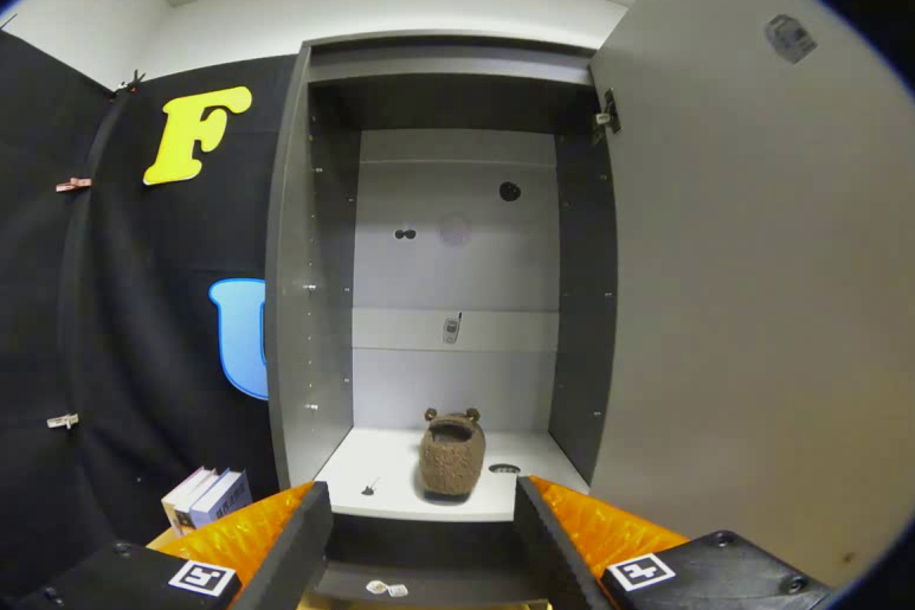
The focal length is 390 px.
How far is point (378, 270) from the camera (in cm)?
62.2
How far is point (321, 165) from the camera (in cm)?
43.5
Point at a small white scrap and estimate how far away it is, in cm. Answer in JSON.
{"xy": [381, 588], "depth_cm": 40.7}
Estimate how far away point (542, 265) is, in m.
0.604
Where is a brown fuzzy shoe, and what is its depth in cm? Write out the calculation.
Pixel: (452, 453)
Opposite edges: (417, 451), (485, 458)
Apparent size = √((485 - 417)² + (458 - 451)²) = 68 px
Actual size ≈ 7.2 cm
Depth = focal length · actual size / apparent size = 390 · 7.2 / 68 = 41.3 cm
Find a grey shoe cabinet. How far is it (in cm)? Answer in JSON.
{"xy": [297, 270], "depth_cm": 38.9}
